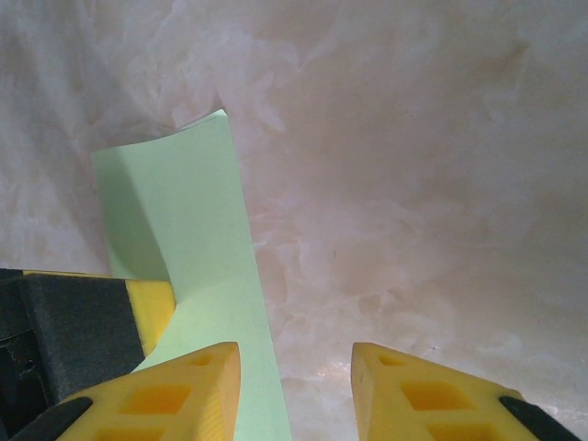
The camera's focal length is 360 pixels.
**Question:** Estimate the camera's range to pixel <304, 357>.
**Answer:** I'd estimate 0.160m.

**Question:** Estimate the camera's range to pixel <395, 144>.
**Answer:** I'd estimate 0.126m.

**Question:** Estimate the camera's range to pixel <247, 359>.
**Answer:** I'd estimate 0.180m.

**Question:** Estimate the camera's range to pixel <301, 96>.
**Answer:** I'd estimate 0.144m.

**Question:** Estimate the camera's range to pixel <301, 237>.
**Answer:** I'd estimate 0.152m.

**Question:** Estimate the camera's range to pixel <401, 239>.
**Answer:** I'd estimate 0.129m.

